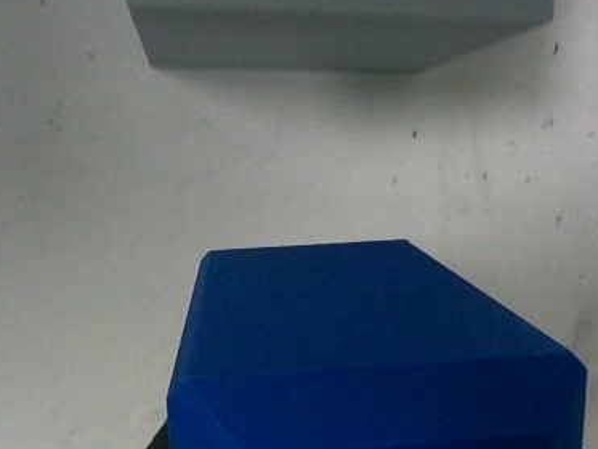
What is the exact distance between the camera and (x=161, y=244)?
209 mm

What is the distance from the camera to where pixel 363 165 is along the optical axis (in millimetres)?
221

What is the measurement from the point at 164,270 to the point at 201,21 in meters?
0.094

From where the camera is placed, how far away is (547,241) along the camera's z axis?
236 millimetres

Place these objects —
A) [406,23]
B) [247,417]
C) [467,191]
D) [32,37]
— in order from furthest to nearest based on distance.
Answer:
[467,191] → [32,37] → [406,23] → [247,417]

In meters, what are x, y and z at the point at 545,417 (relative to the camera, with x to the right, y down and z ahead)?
(0.025, 0.020, 0.065)

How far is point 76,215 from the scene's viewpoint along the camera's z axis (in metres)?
0.203

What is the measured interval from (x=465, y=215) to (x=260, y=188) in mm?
74

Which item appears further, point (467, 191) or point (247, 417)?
point (467, 191)

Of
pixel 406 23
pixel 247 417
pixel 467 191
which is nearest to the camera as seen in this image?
pixel 247 417

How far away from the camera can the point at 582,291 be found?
24.0 cm

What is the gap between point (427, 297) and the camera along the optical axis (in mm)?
96

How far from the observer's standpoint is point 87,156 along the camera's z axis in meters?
0.202

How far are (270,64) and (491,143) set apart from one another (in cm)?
8.4

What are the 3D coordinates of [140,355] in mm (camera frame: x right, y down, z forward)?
(-53, 44, 210)

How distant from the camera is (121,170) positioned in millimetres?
205

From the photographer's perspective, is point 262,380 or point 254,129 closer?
point 262,380

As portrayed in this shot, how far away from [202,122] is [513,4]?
4.07 inches

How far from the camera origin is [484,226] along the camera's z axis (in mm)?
231

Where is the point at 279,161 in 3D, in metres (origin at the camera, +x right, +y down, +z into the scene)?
(-0.007, -0.021, 0.215)

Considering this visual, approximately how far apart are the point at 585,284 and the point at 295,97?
12.8 cm

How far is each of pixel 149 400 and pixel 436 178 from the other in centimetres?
12.5
